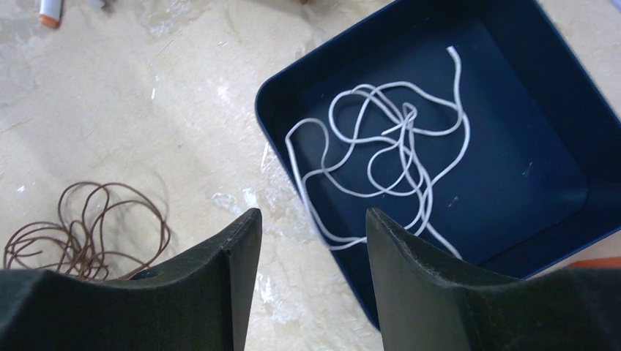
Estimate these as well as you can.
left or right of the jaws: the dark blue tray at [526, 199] With the gripper as reference, the dark blue tray at [526, 199] sits to the right.
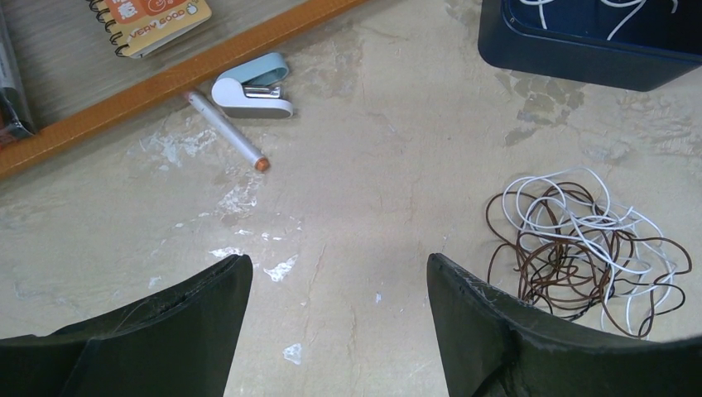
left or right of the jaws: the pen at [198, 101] With the gripper as reference, the pen at [198, 101] sits to the left.
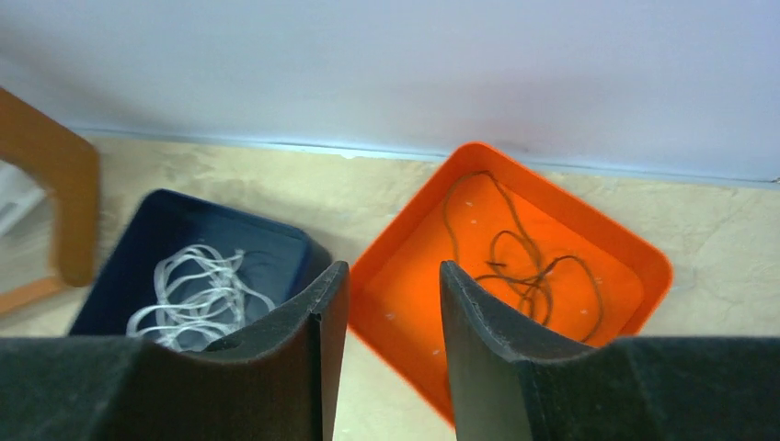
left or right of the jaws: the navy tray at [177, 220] With the gripper as reference, the navy tray at [177, 220] sits to the left.
